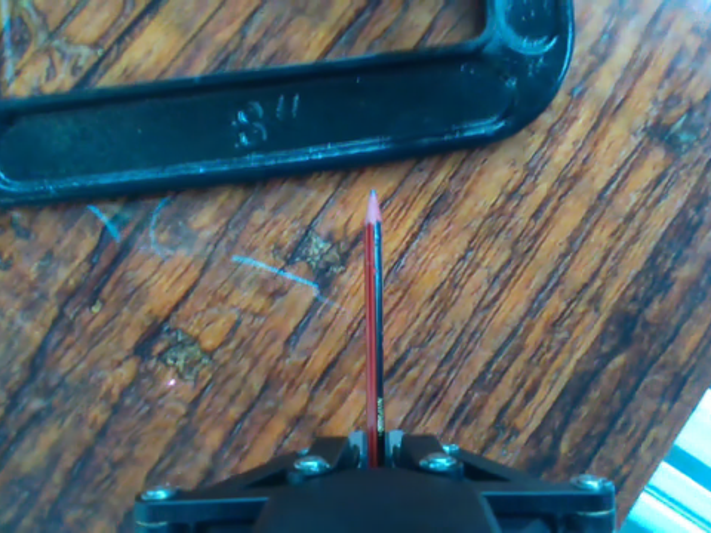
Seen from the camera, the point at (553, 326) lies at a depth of 30.8 cm.
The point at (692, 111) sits 30.8 cm from the camera.
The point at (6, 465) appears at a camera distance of 31.2 cm.
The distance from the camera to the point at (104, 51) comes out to 31.3 cm.
